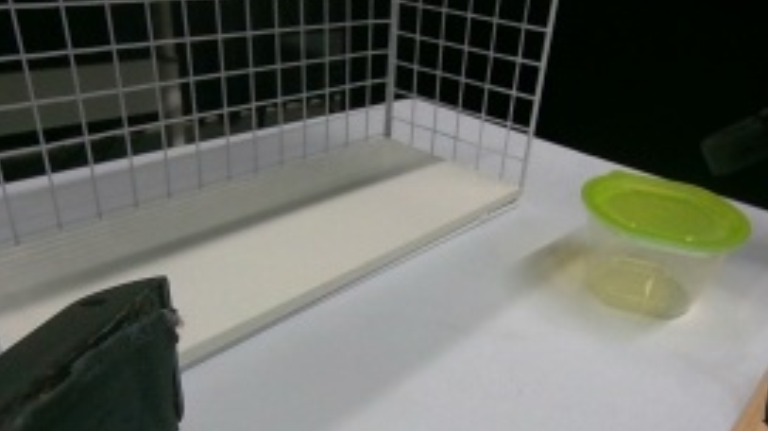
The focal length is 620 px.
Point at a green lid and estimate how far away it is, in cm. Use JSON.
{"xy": [664, 211], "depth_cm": 39.3}
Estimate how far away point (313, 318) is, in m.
0.352
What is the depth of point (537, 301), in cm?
39.2
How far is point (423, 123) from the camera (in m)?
0.676
